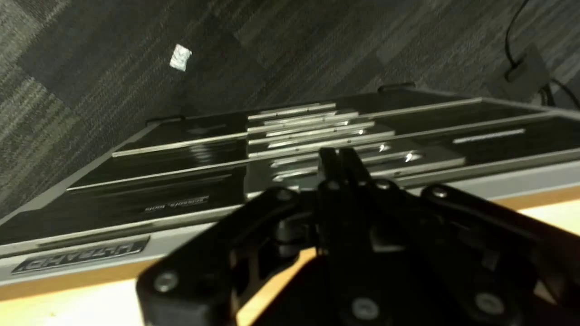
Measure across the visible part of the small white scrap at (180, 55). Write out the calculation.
Real span ≈ 6.7 cm
Opposite edges: (176, 68), (184, 47)
Span in the image = √((184 - 176)² + (68 - 47)²) = 22 px
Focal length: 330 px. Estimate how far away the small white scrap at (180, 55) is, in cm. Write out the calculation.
Depth = focal length × real span / span in the image = 330 × 6.7 / 22 = 100.5 cm
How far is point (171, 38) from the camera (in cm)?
95.6
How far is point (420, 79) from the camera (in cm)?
108.6
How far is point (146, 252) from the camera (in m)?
0.238
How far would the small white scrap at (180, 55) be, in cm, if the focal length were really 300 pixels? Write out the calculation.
Depth = focal length × real span / span in the image = 300 × 6.7 / 22 = 91.4 cm
